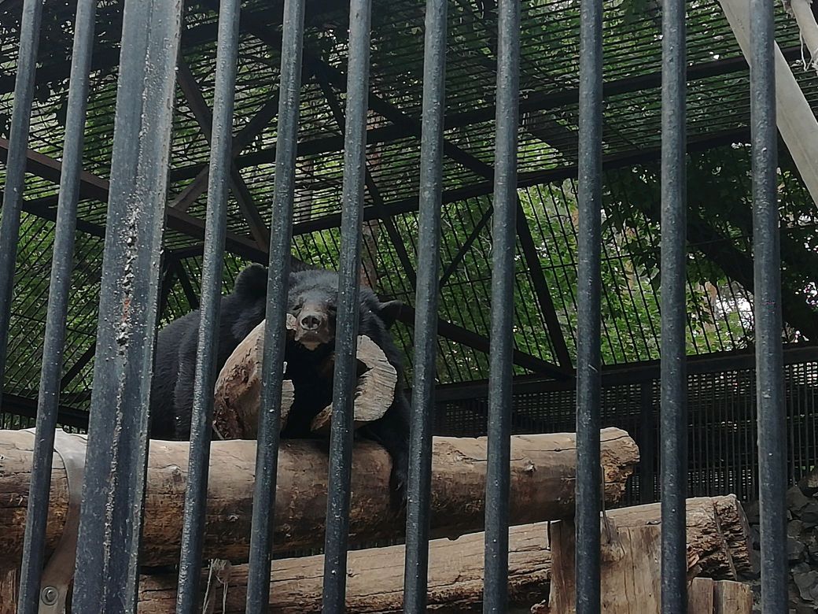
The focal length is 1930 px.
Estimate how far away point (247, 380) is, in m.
4.00
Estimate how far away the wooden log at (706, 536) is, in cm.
428.7
